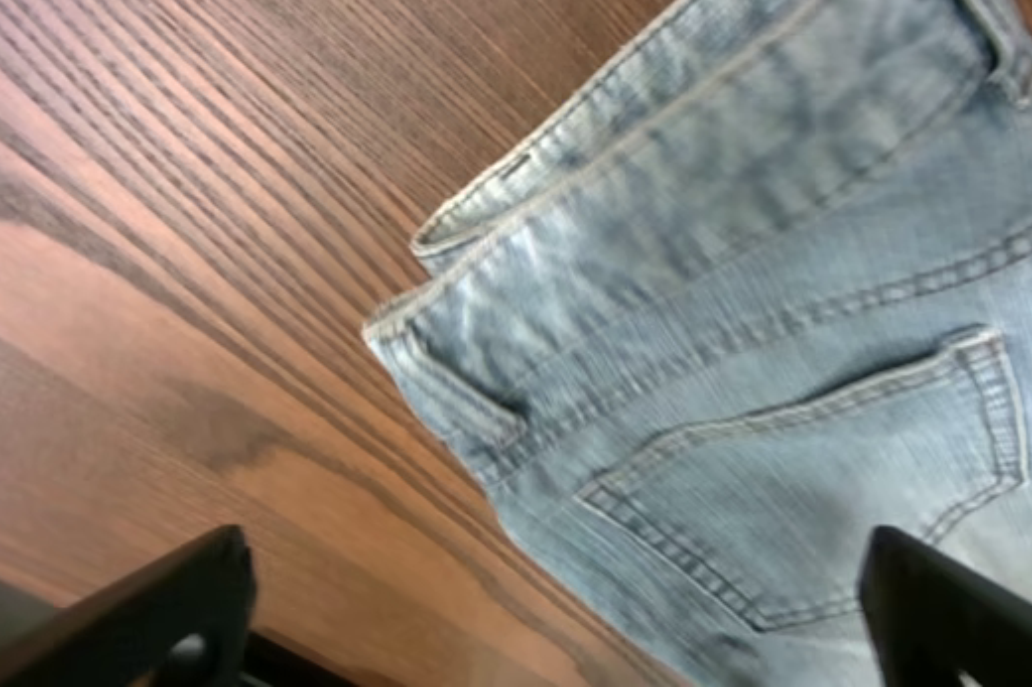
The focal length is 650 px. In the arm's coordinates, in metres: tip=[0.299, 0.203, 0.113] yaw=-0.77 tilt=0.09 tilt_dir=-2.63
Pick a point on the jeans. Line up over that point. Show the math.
Jeans: pixel (796, 320)
Where the gripper would land: (572, 238)
Gap right in the image ≈ 0.075 m
Gap up in the image ≈ -0.029 m
Image right, in the arm's axes = (cos(yaw), sin(yaw)) = (cos(-0.77), sin(-0.77)) = (0.718, -0.696)
Image up, in the arm's axes = (-sin(yaw), cos(yaw)) = (0.696, 0.718)
Move = gap right × image right + gap up × image up = 0.075 × (0.718, -0.696) + (-0.029) × (0.696, 0.718) = (0.034, -0.073) m
New position = tip + move = (0.299, 0.203) + (0.034, -0.073) = (0.333, 0.130) m
Distance to move = √(0.034² + (-0.073)²) = 0.081 m
Lined up already (within 0.02 m)? 0.081 ≥ 0.02, so no
